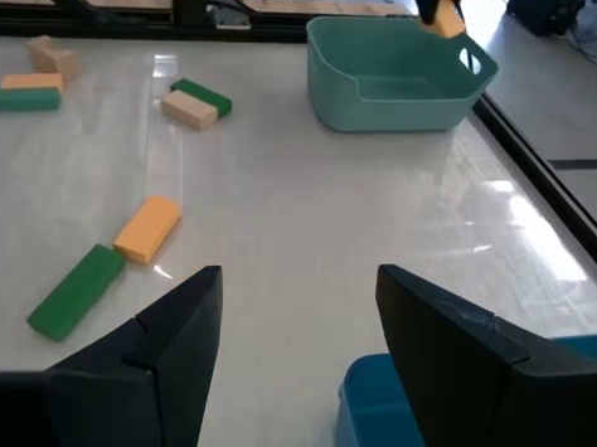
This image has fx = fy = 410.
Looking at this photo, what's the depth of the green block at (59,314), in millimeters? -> Roughly 277 mm from the viewpoint.
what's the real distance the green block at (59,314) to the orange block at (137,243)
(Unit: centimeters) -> That's roughly 7.5 cm.
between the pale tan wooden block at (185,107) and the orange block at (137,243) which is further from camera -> The pale tan wooden block is further away.
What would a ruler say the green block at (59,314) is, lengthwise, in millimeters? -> About 75 mm, I think.
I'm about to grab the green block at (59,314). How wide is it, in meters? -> I'd put it at 0.028 m.
